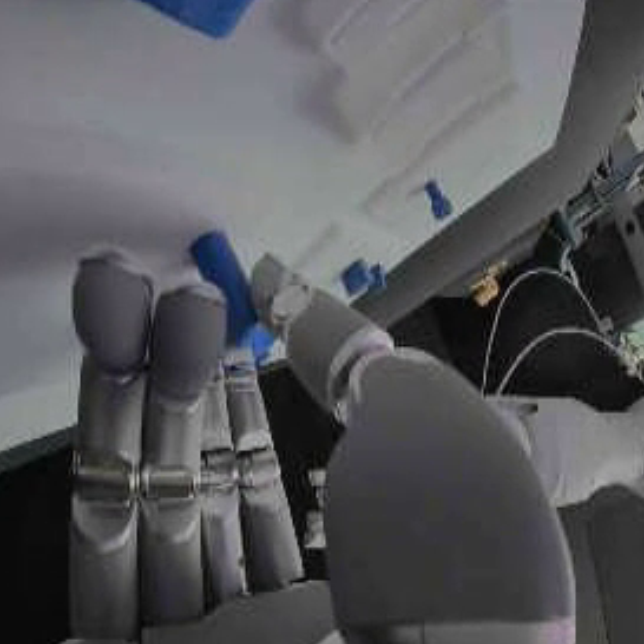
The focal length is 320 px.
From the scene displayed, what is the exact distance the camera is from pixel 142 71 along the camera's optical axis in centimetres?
6.6

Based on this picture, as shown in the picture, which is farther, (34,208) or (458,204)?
(458,204)

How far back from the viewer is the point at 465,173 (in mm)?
221

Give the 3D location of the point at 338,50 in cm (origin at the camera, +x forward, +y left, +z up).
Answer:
(9.4, -0.6, 7.2)

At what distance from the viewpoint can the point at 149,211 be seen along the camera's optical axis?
0.10 meters

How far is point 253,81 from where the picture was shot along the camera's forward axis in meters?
0.09

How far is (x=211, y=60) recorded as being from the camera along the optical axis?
2.96 inches

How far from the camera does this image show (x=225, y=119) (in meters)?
0.09

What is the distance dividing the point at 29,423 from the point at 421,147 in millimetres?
281

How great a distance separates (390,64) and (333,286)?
0.606ft

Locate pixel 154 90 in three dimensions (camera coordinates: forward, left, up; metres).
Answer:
(0.072, 0.043, 0.052)

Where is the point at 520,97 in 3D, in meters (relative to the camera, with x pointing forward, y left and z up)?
(0.157, -0.116, 0.112)

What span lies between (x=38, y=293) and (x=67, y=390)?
95 mm

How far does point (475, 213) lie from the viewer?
12.96 inches

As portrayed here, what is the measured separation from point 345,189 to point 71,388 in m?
0.19

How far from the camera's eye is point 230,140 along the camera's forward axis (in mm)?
102

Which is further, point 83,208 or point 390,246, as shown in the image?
point 390,246

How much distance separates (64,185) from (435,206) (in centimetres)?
18.7

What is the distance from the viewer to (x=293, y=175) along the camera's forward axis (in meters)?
0.14

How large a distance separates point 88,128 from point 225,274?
70 mm

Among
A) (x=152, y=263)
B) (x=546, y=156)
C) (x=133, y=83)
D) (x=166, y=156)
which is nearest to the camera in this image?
(x=133, y=83)

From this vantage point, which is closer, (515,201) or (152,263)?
(152,263)

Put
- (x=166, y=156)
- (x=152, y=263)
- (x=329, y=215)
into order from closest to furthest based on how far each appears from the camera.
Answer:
1. (x=166, y=156)
2. (x=152, y=263)
3. (x=329, y=215)
